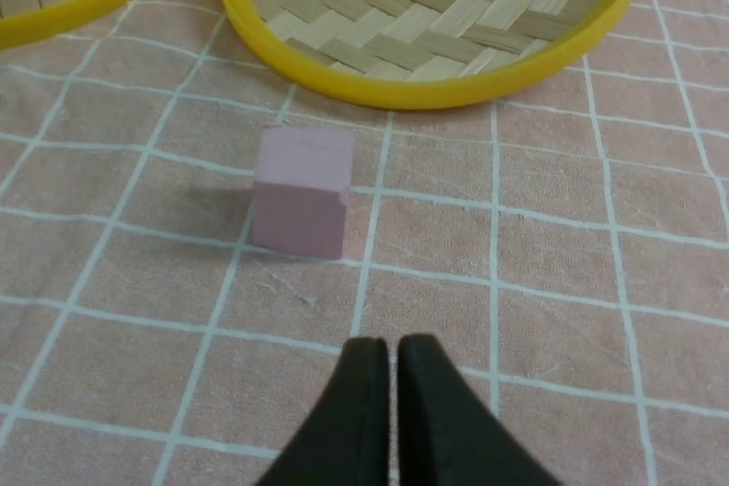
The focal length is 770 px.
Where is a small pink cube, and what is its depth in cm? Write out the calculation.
Location: (306, 154)
Endpoints: (294, 254), (308, 128)
Apparent span = √((308 − 294)² + (254 − 128)²) = 127 px
Real span ≈ 4.7 cm
Distance = focal length × real span / apparent span = 770 × 4.7 / 127 = 28.5 cm
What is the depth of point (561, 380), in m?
0.256
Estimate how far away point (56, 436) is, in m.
0.228
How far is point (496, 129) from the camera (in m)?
0.356
